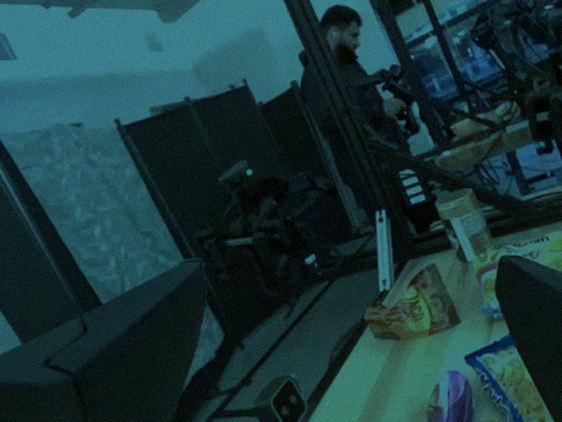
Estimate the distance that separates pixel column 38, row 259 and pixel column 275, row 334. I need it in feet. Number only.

5

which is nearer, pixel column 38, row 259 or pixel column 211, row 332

pixel column 38, row 259

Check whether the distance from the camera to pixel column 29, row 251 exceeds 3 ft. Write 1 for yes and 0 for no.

1

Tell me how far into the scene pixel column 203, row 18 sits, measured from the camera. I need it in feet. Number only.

13

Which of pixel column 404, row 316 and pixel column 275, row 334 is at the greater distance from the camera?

pixel column 275, row 334

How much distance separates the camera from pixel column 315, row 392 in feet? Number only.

2

